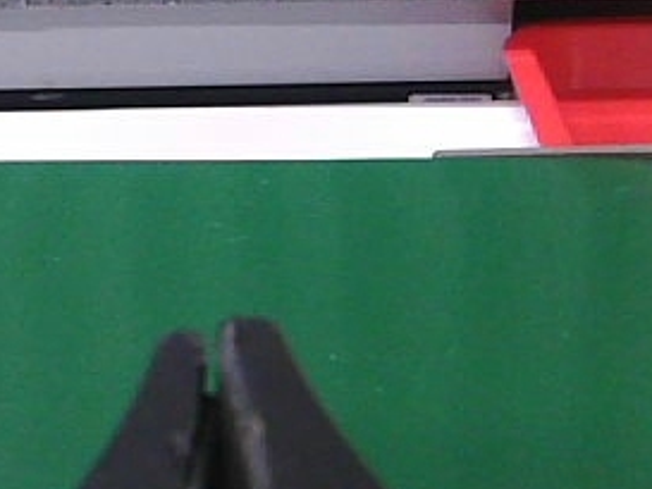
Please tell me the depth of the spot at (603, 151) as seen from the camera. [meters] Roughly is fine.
About 0.38 meters from the camera.
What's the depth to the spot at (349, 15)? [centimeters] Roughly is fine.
Depth: 53 centimeters.
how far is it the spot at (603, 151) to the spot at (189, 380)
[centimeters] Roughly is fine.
Somewhere around 29 centimeters.
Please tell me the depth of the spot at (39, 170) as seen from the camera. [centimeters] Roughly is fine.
37 centimeters, roughly.
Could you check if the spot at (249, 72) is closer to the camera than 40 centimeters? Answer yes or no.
no
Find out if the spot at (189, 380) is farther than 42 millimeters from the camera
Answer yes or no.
yes
